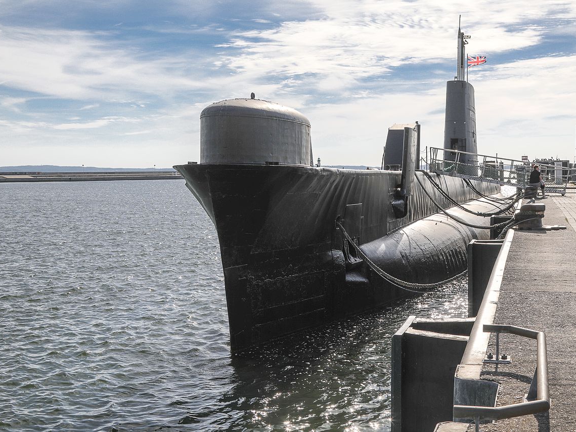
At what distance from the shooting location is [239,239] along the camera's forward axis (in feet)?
28.8

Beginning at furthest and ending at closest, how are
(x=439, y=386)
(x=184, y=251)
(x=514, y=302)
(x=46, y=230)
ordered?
(x=46, y=230), (x=184, y=251), (x=514, y=302), (x=439, y=386)

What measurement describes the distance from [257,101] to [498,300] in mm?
4821

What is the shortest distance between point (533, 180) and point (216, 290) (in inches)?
568

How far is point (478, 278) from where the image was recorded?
9875 mm

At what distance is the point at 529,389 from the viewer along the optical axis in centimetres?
365

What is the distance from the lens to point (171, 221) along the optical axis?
1607 inches

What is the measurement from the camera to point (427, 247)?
13361mm

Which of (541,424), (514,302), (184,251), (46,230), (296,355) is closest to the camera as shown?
(541,424)

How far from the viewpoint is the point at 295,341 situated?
30.4 ft

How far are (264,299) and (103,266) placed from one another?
474 inches

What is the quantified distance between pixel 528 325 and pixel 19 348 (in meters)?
8.91

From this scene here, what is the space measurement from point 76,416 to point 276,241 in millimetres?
3844

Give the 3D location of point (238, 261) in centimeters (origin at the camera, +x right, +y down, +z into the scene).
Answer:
(-77, 71, 878)

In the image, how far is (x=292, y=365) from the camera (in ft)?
27.8

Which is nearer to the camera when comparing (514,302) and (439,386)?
(439,386)

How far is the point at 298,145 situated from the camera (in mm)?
9444

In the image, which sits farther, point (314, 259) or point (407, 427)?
point (314, 259)

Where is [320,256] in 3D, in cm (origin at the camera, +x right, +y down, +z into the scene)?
(58, 72, 997)

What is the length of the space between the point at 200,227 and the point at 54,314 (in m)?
22.7

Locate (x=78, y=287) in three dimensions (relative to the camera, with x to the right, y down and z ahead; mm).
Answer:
(-5922, 2005, 15882)

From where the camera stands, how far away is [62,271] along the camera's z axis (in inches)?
721
